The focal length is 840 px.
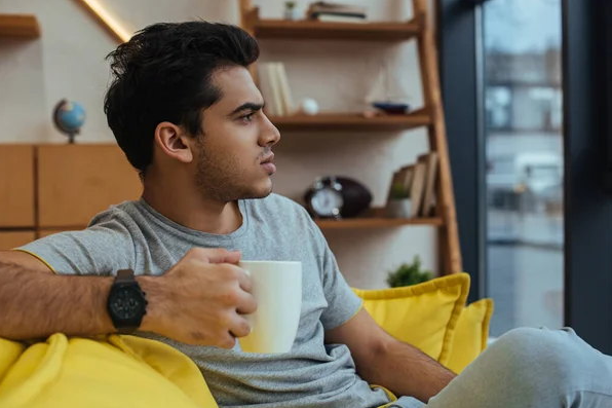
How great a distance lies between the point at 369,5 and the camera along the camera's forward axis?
13.1ft

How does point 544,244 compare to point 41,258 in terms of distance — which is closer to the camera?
point 41,258

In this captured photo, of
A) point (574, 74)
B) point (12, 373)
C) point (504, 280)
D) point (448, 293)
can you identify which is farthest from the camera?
point (504, 280)

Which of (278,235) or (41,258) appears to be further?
(278,235)

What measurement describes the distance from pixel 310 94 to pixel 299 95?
0.05 metres

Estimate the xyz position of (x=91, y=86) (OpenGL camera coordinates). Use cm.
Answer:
(-97, 53, -379)

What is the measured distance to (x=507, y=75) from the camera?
361 centimetres

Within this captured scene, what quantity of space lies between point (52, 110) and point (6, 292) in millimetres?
2775

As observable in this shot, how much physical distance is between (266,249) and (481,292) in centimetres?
256

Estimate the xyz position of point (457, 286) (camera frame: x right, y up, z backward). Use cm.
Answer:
(33, -18, -184)

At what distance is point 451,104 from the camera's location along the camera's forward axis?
12.8ft

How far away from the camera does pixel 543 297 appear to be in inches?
133

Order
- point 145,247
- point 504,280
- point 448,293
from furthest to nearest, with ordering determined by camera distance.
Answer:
point 504,280 > point 448,293 > point 145,247

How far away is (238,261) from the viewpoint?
1080mm

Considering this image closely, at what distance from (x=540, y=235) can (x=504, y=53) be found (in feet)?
2.78

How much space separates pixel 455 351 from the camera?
193 cm

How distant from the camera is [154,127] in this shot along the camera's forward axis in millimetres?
1564

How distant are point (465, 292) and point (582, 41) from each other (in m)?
1.41

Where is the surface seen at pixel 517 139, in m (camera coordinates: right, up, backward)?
(0.88, 0.27, -3.51)

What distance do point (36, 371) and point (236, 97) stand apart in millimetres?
667

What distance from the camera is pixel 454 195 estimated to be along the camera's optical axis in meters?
3.91

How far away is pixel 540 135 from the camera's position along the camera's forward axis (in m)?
3.31
